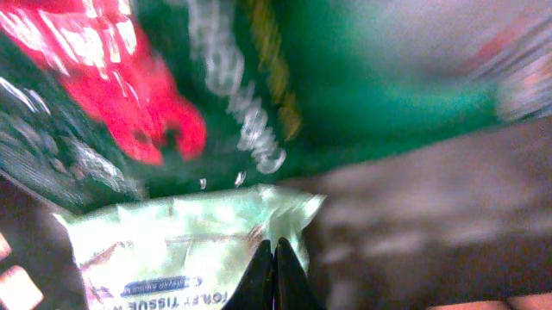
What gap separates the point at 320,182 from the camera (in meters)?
0.154

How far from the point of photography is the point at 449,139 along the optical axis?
14.2 centimetres

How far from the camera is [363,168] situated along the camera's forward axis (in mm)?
150

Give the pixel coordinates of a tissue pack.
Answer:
[164,250]

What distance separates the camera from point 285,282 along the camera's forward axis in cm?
6.7
